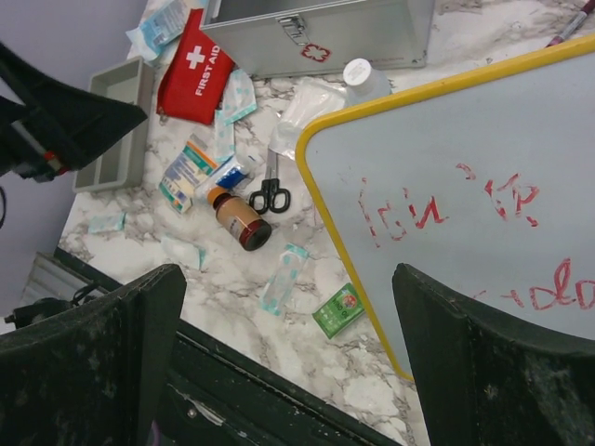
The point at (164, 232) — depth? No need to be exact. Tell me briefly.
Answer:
Close to 57 centimetres.
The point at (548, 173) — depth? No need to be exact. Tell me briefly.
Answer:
Close to 18 centimetres.
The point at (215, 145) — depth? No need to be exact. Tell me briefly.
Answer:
Close to 55 centimetres.
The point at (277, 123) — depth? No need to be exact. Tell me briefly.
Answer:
Close to 51 centimetres.
